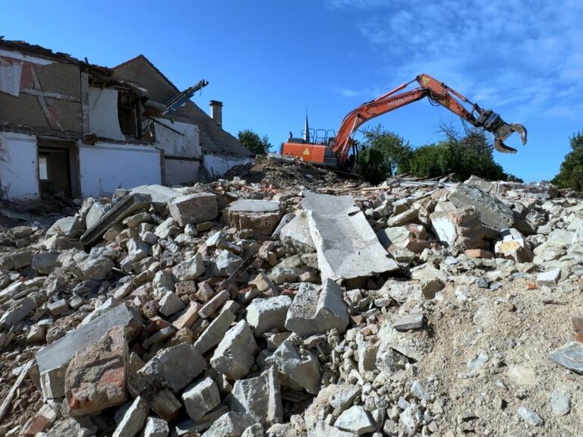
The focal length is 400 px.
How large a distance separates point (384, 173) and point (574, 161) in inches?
755

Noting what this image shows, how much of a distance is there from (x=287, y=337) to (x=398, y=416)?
1.17m

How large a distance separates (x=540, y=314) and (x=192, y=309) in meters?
2.90

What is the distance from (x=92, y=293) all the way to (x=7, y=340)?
882 mm

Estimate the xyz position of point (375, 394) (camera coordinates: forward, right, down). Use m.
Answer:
(2.57, 0.55, 1.14)

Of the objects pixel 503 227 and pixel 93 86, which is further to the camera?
pixel 93 86

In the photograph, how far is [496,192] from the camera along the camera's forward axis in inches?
285

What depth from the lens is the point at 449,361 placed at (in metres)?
2.65

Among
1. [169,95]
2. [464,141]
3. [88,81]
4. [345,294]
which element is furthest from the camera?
[464,141]

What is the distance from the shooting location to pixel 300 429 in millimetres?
2618

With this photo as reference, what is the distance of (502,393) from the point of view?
2298 mm

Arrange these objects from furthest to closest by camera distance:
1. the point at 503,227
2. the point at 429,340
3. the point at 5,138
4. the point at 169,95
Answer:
the point at 169,95 → the point at 5,138 → the point at 503,227 → the point at 429,340

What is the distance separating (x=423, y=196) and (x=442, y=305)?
3.06 m

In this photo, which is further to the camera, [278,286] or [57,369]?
[278,286]

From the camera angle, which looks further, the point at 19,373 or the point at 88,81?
the point at 88,81

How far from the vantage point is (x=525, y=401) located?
87.0 inches

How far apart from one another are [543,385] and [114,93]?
13.9 m

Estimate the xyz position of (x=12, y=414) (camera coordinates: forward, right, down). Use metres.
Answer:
(3.53, -2.36, 1.66)

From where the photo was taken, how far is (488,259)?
387 cm

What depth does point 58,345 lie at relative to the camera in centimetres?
349

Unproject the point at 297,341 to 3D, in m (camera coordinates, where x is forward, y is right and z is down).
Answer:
(3.27, 0.06, 1.00)

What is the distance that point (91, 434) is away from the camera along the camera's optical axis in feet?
9.76

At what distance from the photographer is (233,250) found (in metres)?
4.69
